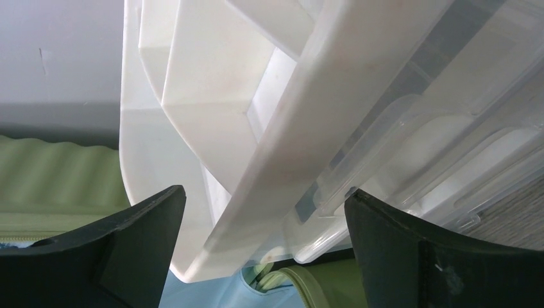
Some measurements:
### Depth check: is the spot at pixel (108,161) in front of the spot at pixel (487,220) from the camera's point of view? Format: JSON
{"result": false}

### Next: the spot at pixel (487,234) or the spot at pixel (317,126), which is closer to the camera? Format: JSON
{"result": "spot at pixel (317,126)"}

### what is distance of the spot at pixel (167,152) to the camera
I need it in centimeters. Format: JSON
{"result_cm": 22.8}

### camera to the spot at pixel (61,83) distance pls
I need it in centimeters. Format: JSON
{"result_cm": 24.5}

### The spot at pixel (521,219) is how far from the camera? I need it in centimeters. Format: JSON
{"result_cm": 20.2}

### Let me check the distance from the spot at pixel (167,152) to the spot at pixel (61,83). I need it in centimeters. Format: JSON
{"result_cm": 11.9}

